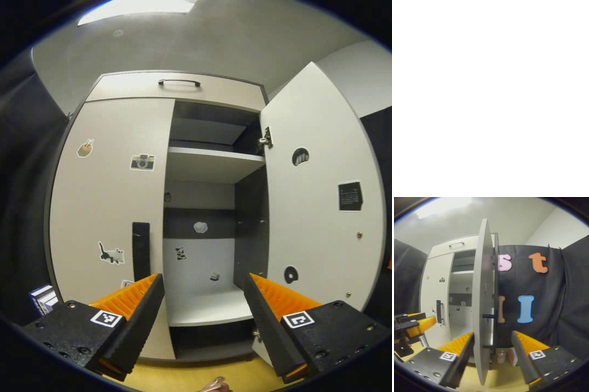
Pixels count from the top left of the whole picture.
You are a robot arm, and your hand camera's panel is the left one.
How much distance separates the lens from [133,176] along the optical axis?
32.0 centimetres

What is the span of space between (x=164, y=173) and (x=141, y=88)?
0.966 feet

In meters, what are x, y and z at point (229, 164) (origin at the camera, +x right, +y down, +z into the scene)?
(0.089, -0.099, 0.462)

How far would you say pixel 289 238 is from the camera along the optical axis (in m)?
0.295

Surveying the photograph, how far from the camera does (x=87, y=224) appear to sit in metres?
0.287

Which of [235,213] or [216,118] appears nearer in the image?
[216,118]

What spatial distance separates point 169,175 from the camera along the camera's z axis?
0.588m

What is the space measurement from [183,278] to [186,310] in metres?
0.246

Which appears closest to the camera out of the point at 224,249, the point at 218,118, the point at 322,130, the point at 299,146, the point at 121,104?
the point at 322,130

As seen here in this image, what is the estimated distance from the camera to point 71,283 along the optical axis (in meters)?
0.252

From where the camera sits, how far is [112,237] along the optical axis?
0.290 meters

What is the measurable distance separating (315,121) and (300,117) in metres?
0.044

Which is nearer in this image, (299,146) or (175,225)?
(299,146)

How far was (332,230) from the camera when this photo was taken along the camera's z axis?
0.192 meters

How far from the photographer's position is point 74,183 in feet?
0.976

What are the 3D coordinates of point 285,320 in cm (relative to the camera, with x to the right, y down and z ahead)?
(4.4, 7.2, 5.8)

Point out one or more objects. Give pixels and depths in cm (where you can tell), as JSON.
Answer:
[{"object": "black handle", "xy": [179, 82], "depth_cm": 39.1}, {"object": "striped box", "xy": [43, 298]}]

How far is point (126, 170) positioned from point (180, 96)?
254 millimetres
